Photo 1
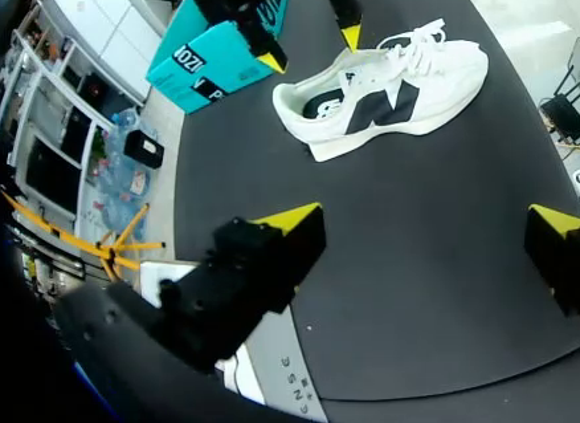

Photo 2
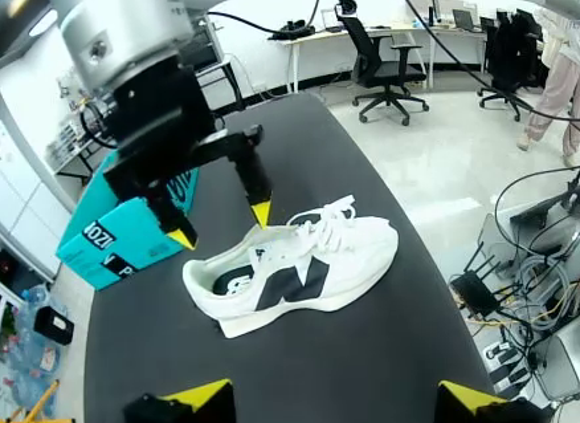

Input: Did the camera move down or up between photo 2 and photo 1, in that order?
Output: down
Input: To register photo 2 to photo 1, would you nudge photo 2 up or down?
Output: up
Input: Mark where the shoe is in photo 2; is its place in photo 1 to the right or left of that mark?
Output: right
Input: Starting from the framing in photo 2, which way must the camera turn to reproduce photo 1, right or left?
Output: left
